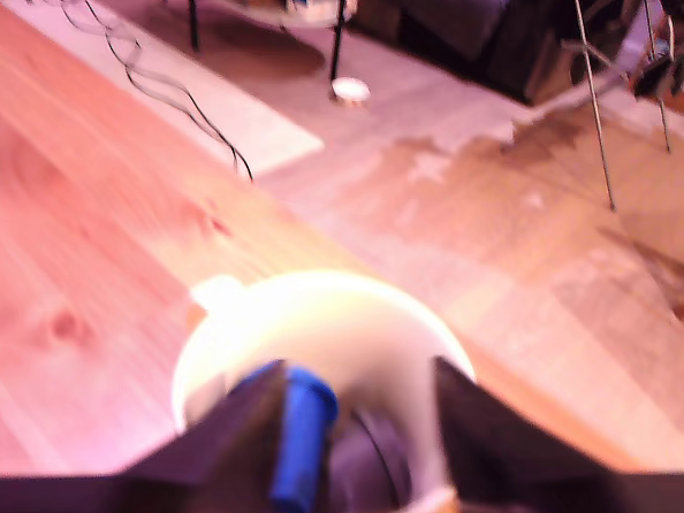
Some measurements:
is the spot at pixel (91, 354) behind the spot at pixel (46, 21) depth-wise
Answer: no
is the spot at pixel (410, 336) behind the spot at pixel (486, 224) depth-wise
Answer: no
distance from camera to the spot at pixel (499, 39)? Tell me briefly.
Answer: Somewhere near 2.13 m.
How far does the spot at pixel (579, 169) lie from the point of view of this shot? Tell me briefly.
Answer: 1.86 m or so.
